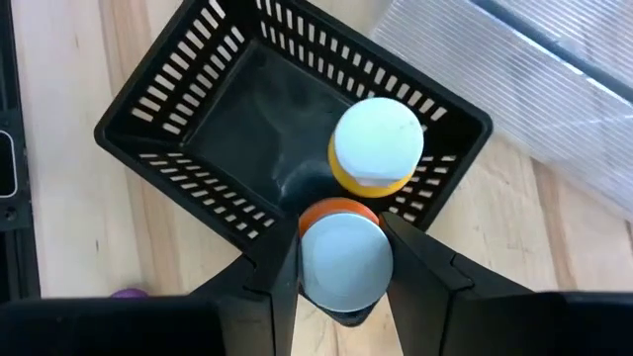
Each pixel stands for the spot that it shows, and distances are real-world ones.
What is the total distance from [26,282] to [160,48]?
18.1 centimetres

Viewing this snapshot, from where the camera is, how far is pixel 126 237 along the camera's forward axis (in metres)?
0.206

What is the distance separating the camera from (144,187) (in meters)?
0.207

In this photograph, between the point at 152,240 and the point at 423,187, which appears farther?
the point at 152,240

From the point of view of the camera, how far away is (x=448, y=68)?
0.647 feet

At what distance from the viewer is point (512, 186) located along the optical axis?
0.191m

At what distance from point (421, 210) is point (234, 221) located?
89 mm

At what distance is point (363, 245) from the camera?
8.6 centimetres

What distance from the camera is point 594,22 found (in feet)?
0.629

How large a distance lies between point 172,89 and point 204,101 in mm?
20

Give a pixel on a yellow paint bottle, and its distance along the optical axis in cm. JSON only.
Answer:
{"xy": [377, 146], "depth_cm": 9.4}

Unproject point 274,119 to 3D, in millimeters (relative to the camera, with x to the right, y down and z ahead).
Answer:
(-26, -36, 202)

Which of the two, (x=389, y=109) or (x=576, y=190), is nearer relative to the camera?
(x=389, y=109)

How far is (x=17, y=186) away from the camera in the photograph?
7.94 inches

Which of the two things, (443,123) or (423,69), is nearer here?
(443,123)

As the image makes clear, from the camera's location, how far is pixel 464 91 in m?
0.196

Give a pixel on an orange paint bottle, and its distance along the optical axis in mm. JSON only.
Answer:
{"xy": [340, 254], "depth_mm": 86}

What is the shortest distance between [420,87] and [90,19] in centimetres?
22.3

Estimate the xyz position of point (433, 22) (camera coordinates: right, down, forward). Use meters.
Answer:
(0.073, -0.096, 0.199)
